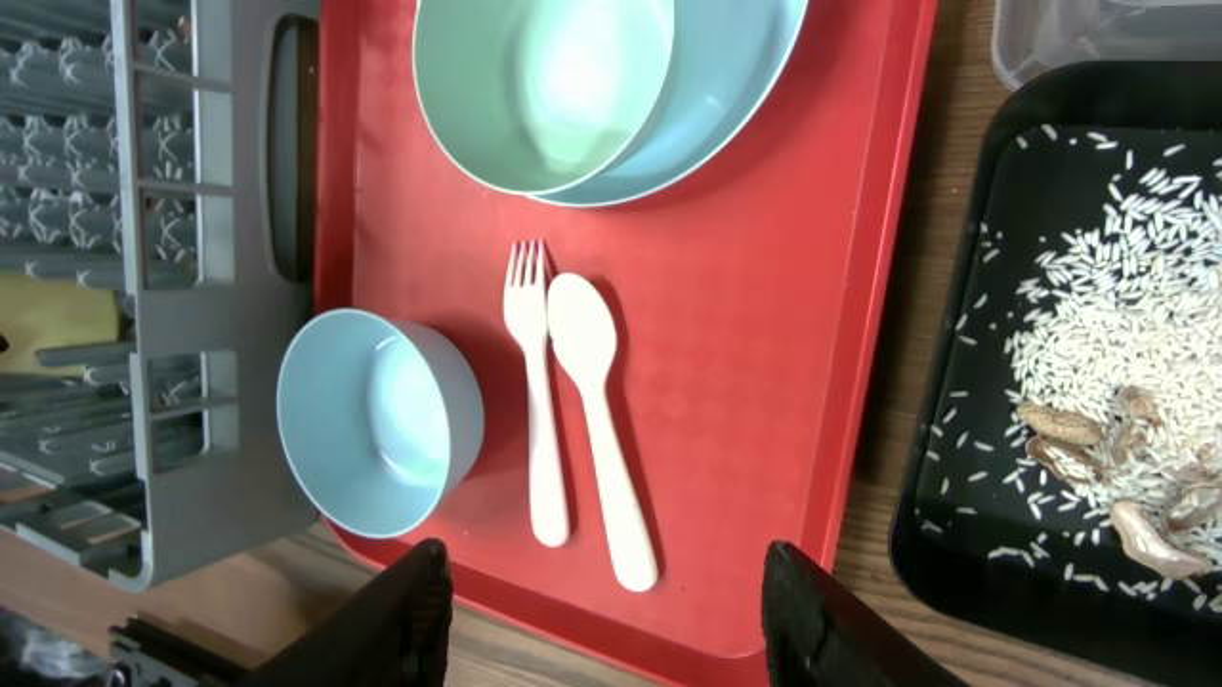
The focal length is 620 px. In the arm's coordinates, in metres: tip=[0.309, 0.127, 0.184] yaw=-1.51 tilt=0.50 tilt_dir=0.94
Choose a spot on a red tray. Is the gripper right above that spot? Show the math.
Red tray: at (736, 266)
Where the gripper would land: (776, 376)
Error right in the picture ~ -0.019 m
Error up in the picture ~ 0.047 m
Picture right, in the arm's axes = (cos(yaw), sin(yaw)) = (cos(-1.51), sin(-1.51)) = (0.061, -0.998)
Picture up, in the arm's axes = (-sin(yaw), cos(yaw)) = (0.998, 0.061)
Move = error right * picture right + error up * picture up = -0.019 * (0.061, -0.998) + 0.047 * (0.998, 0.061) = (0.046, 0.022) m
New position = tip + move = (0.309, 0.127) + (0.046, 0.022) = (0.355, 0.149) m
Length of the move = sqrt(0.046**2 + 0.022**2) = 0.051 m
Lined up (within 0.02 m)? 0.051 >= 0.02, so no
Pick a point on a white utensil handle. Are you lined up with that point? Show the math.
White utensil handle: at (634, 562)
Where the gripper would land: (776, 376)
Error right in the picture ~ -0.063 m
Error up in the picture ~ -0.095 m
Picture right, in the arm's axes = (cos(yaw), sin(yaw)) = (cos(-1.51), sin(-1.51)) = (0.061, -0.998)
Picture up, in the arm's axes = (-sin(yaw), cos(yaw)) = (0.998, 0.061)
Move = error right * picture right + error up * picture up = -0.063 * (0.061, -0.998) + (-0.095) * (0.998, 0.061) = (-0.099, 0.057) m
New position = tip + move = (0.309, 0.127) + (-0.099, 0.057) = (0.210, 0.184) m
Length of the move = sqrt((-0.099)**2 + 0.057**2) = 0.114 m
Lined up (within 0.02 m)? 0.114 >= 0.02, so no
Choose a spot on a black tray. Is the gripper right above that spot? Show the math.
Black tray: at (1148, 104)
Where the gripper would land: (776, 376)
Error right in the picture ~ 0.115 m
Error up in the picture ~ 0.100 m
Picture right, in the arm's axes = (cos(yaw), sin(yaw)) = (cos(-1.51), sin(-1.51)) = (0.061, -0.998)
Picture up, in the arm's axes = (-sin(yaw), cos(yaw)) = (0.998, 0.061)
Move = error right * picture right + error up * picture up = 0.115 * (0.061, -0.998) + 0.100 * (0.998, 0.061) = (0.107, -0.109) m
New position = tip + move = (0.309, 0.127) + (0.107, -0.109) = (0.416, 0.018) m
Length of the move = sqrt(0.107**2 + (-0.109)**2) = 0.153 m
Lined up (within 0.02 m)? 0.153 >= 0.02, so no
